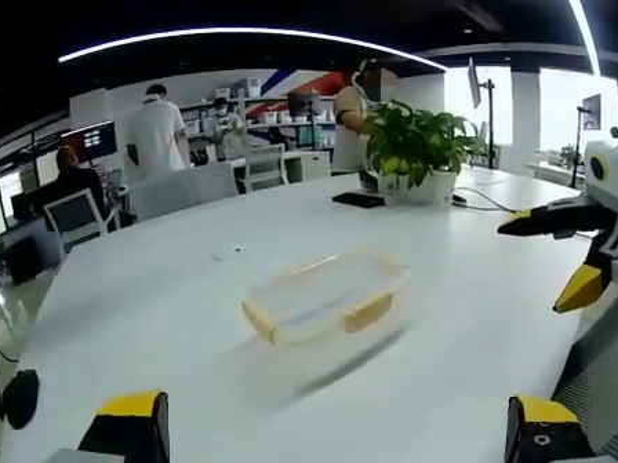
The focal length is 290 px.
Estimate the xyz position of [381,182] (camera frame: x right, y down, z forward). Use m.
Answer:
(0.238, -0.166, 0.946)

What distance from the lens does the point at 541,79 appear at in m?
3.57

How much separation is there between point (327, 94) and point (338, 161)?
5.30 m

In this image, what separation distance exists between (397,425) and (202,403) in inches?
7.35

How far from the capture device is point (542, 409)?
2.54 inches

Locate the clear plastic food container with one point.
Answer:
(324, 298)

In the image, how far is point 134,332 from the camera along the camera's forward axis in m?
0.35

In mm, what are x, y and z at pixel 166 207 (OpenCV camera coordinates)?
(-573, -108, 1070)

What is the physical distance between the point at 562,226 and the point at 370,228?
472 mm

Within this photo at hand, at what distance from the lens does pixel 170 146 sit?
2.30 m

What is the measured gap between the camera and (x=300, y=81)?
246.09 inches

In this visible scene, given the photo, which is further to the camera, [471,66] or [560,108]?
[560,108]

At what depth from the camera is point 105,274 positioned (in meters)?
0.56

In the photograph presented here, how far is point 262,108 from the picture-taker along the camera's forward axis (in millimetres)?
5917

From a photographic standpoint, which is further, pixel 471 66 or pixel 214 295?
pixel 471 66

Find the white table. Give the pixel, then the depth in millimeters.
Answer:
[317,433], 201 millimeters

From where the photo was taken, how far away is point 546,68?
11.137 ft

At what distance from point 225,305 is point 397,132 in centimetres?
66.7

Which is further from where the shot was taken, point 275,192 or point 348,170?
point 348,170
